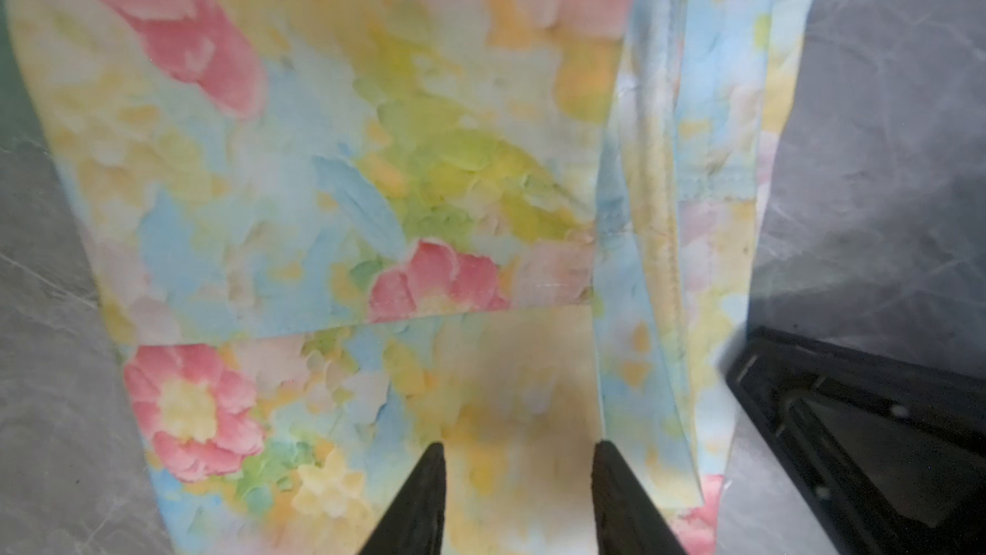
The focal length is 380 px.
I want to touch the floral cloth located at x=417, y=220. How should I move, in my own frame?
left by 1.1 inches, up by 1.9 inches, forward by 1.3 inches
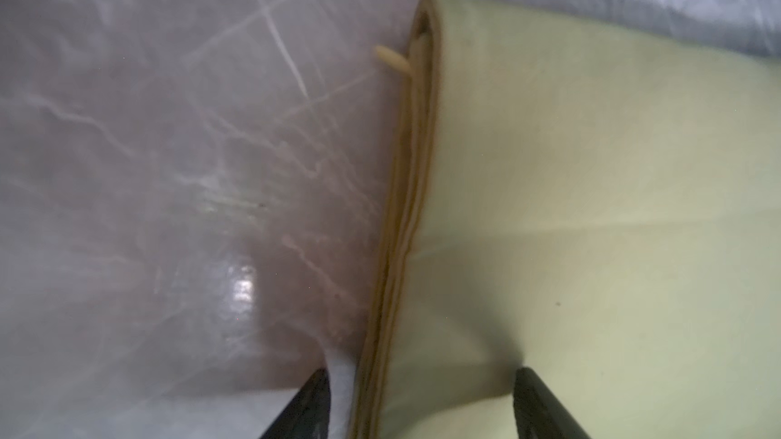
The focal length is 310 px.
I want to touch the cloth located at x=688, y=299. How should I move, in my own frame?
right by 3.6 inches, up by 0.6 inches, forward by 0.8 inches
